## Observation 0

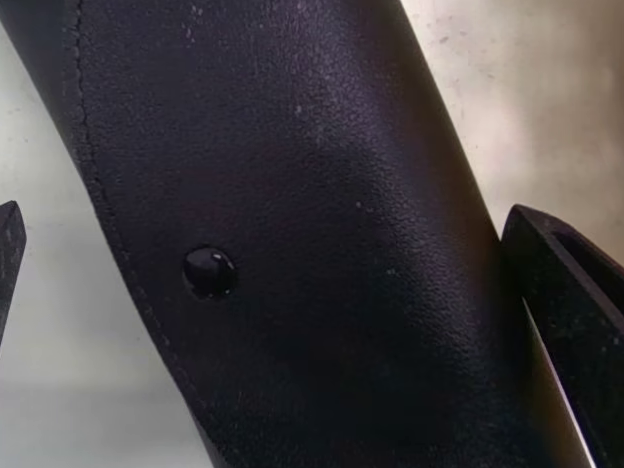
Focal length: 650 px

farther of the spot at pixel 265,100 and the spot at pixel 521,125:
the spot at pixel 521,125
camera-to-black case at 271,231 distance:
11.0 centimeters
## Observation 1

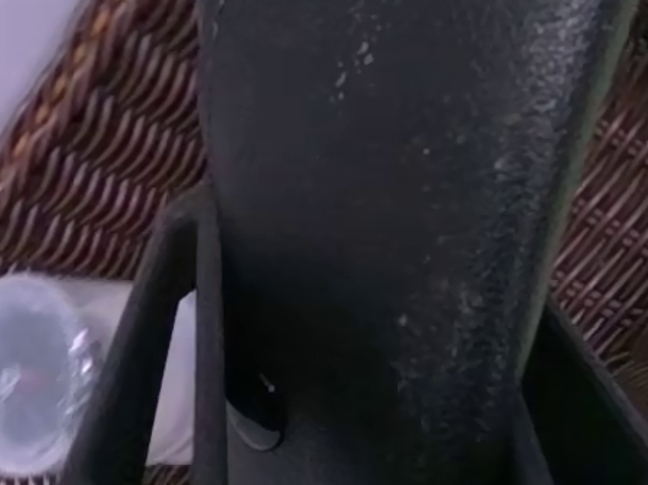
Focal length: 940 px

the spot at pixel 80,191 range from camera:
27.6 centimeters
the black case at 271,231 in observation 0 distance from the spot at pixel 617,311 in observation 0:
5.2 centimeters
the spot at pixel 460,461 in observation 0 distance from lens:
11.4 centimeters
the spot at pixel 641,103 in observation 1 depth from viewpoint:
28.4 centimeters
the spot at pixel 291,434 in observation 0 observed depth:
11.6 centimeters
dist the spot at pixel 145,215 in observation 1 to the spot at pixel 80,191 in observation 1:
2.8 centimeters
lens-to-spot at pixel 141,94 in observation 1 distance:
27.2 centimeters
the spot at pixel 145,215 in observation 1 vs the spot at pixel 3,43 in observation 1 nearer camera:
the spot at pixel 3,43 in observation 1
